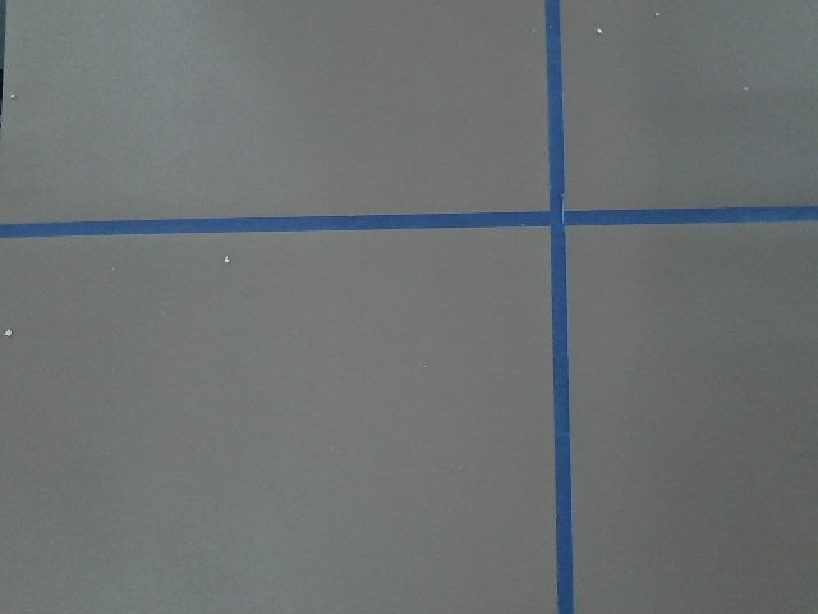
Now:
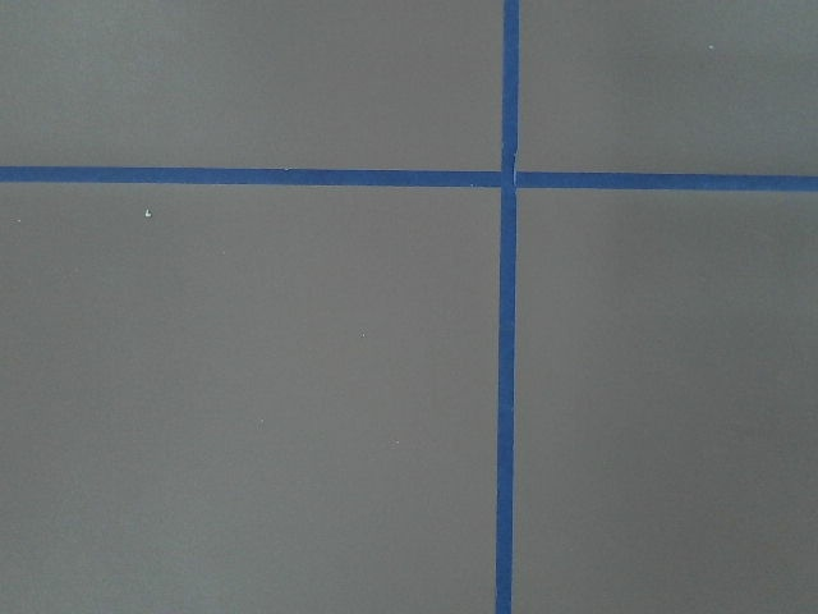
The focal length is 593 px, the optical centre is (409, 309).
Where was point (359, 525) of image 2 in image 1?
[425, 547]
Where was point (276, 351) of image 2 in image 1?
[344, 383]
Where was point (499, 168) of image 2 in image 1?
[547, 208]
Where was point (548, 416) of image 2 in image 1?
[604, 441]
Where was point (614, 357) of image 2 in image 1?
[665, 383]
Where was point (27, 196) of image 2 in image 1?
[119, 247]
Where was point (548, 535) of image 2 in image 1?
[608, 557]
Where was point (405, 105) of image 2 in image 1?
[458, 154]
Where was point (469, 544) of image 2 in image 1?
[531, 566]
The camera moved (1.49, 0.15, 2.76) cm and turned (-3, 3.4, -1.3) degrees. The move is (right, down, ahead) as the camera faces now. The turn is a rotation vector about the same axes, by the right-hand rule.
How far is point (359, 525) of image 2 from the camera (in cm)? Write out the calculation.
Match in image 1: (425, 547)
Lens distortion: small
Without the rotation = (425, 547) rotated by (3, -3.4, 1.3) degrees = (385, 512)
Shift in x = 385 - 359 = 26 px
Pixels from centre = 385 - 409 = -24 px
Depth = (focal length * move right - pixels from centre * move ahead) / shift = (593 * 1.49 - (-24) * 2.76) / 26 = (883.57 - (-66.24)) / 26 = 949.81 / 26 = 36.5 cm
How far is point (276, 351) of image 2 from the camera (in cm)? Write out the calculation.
Match in image 1: (344, 383)
Lens distortion: small
Without the rotation = (344, 383) rotated by (3, -3.4, 1.3) degrees = (307, 350)
Shift in x = 307 - 276 = 31 px
Pixels from centre = 307 - 409 = -102 px
Depth = (focal length * move right - pixels from centre * move ahead) / shift = (593 * 1.49 - (-102) * 2.76) / 31 = (883.57 - (-281.52)) / 31 = 1165.09 / 31 = 37.6 cm
